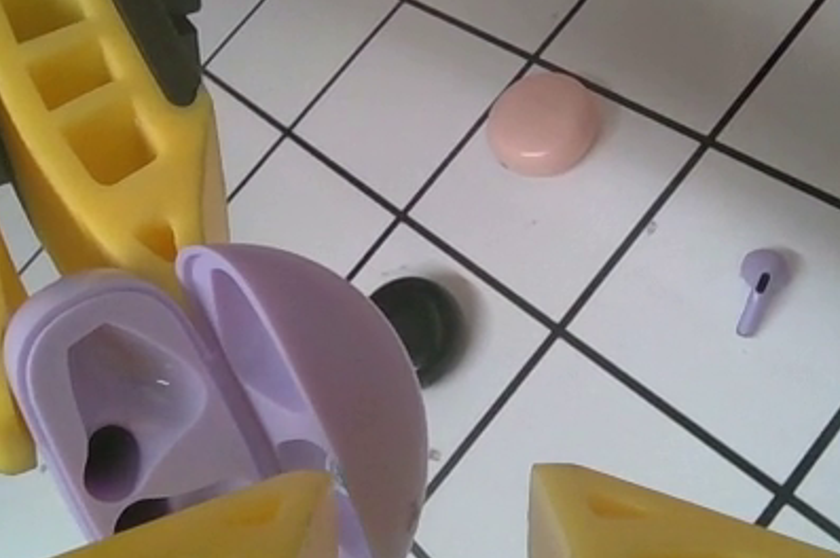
A pointer held at the pink round disc near 544,121 should indicate the lid. Which way in the image does it aim horizontally, left or right?
left
Does the pink round disc near 544,121 fail to be farther from the lens than the lid?
no
In the horizontal range covered by the lid and the pink round disc near 544,121, is the lid at the right or left end?
left
If the items were listed from top to bottom as they appear in the image, would the pink round disc near 544,121 come before the black round disc near 420,322?
yes
